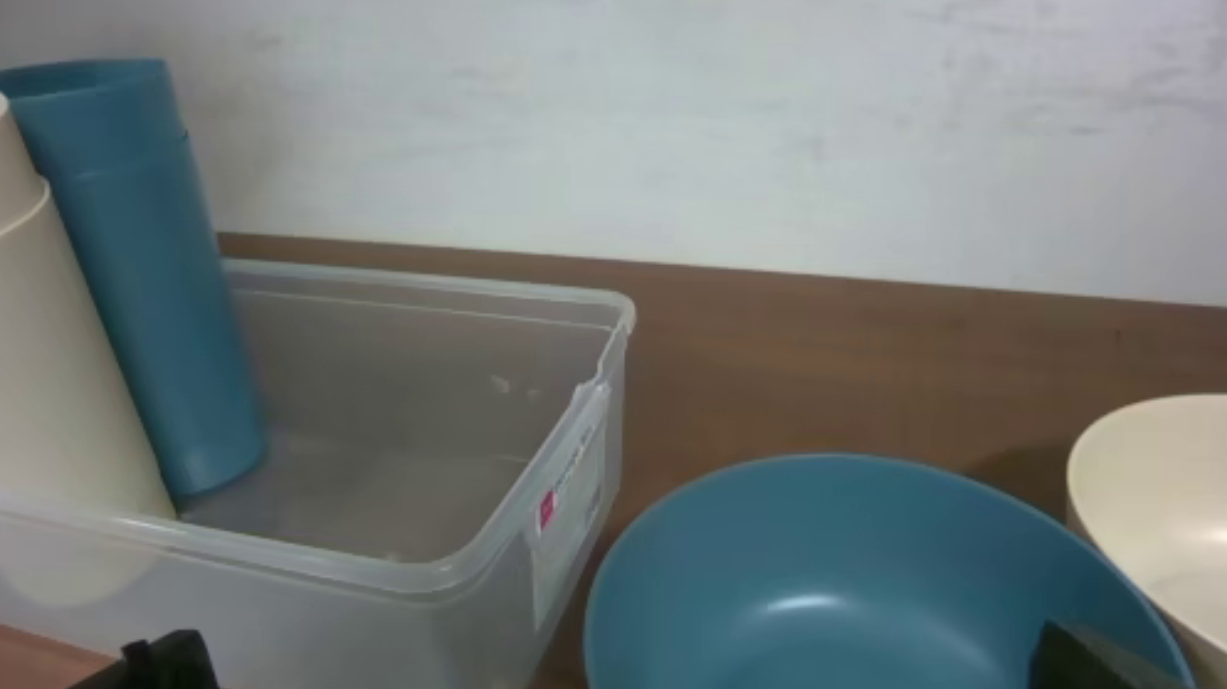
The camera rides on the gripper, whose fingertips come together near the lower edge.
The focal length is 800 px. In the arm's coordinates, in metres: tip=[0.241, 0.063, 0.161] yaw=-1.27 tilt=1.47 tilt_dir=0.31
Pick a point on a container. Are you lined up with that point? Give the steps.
Container: at (366, 571)
Going straight down, the gripper lands: below the picture
Gap right in the picture ~ -0.071 m
Gap up in the picture ~ 0.102 m
Picture right, in the arm's axes = (cos(yaw), sin(yaw)) = (cos(-1.27), sin(-1.27)) = (0.296, -0.955)
Picture up, in the arm's axes = (-sin(yaw), cos(yaw)) = (0.955, 0.296)
Move = gap right * picture right + gap up * picture up = -0.071 * (0.296, -0.955) + 0.102 * (0.955, 0.296) = (0.076, 0.098) m
New position = tip + move = (0.241, 0.063) + (0.076, 0.098) = (0.317, 0.161) m
Length of the move = sqrt(0.076**2 + 0.098**2) = 0.124 m
Lined up (within 0.02 m)? 0.124 >= 0.02, so no
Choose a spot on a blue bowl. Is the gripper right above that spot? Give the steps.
Blue bowl: at (825, 596)
Going straight down, the gripper lands: below the picture
Gap right in the picture ~ 0.078 m
Gap up in the picture ~ 0.162 m
Picture right, in the arm's axes = (cos(yaw), sin(yaw)) = (cos(-1.27), sin(-1.27)) = (0.296, -0.955)
Picture up, in the arm's axes = (-sin(yaw), cos(yaw)) = (0.955, 0.296)
Move = gap right * picture right + gap up * picture up = 0.078 * (0.296, -0.955) + 0.162 * (0.955, 0.296) = (0.178, -0.027) m
New position = tip + move = (0.241, 0.063) + (0.178, -0.027) = (0.419, 0.036) m
Length of the move = sqrt(0.178**2 + (-0.027)**2) = 0.180 m
Lined up (within 0.02 m)? 0.180 >= 0.02, so no
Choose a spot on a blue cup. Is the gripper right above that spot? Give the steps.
Blue cup: at (97, 114)
Going straight down, the gripper lands: below the picture
Gap right in the picture ~ -0.196 m
Gap up in the picture ~ 0.249 m
Picture right, in the arm's axes = (cos(yaw), sin(yaw)) = (cos(-1.27), sin(-1.27)) = (0.296, -0.955)
Picture up, in the arm's axes = (-sin(yaw), cos(yaw)) = (0.955, 0.296)
Move = gap right * picture right + gap up * picture up = -0.196 * (0.296, -0.955) + 0.249 * (0.955, 0.296) = (0.180, 0.261) m
New position = tip + move = (0.241, 0.063) + (0.180, 0.261) = (0.421, 0.324) m
Length of the move = sqrt(0.180**2 + 0.261**2) = 0.317 m
Lined up (within 0.02 m)? 0.317 >= 0.02, so no
